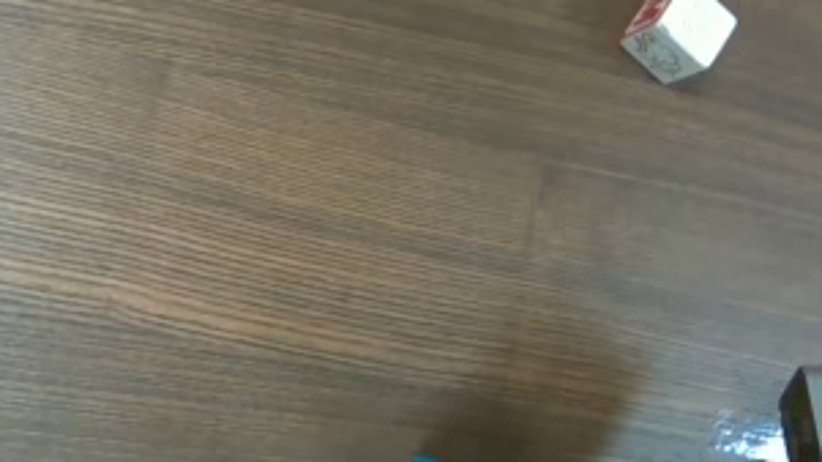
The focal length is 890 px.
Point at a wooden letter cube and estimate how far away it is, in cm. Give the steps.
Location: (681, 25)
Endpoints: (647, 2), (709, 63)
Span in the image = sqrt((709 - 647)^2 + (63 - 2)^2) = 87 px
Actual span ≈ 3.7 cm
Distance = focal length * actual span / span in the image = 890 * 3.7 / 87 = 37.9 cm
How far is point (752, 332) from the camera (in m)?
0.396
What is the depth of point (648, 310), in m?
0.383
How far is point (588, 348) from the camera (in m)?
0.373
